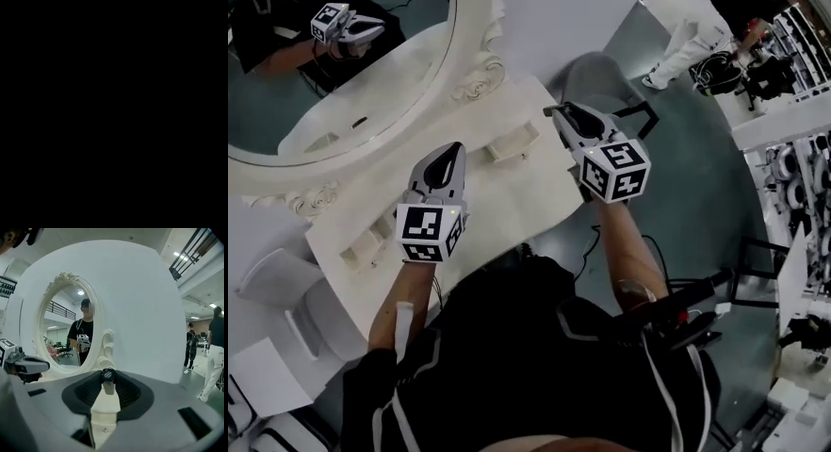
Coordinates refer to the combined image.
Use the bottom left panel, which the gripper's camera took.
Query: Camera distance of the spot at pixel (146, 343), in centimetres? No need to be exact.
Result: 32
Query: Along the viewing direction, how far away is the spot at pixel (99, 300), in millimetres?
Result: 290
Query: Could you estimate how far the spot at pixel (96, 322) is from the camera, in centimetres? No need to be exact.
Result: 30
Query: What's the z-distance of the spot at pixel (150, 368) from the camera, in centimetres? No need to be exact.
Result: 34
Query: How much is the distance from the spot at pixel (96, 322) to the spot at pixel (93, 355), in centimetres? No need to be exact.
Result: 16
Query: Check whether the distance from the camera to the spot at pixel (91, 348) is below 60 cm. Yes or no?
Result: yes
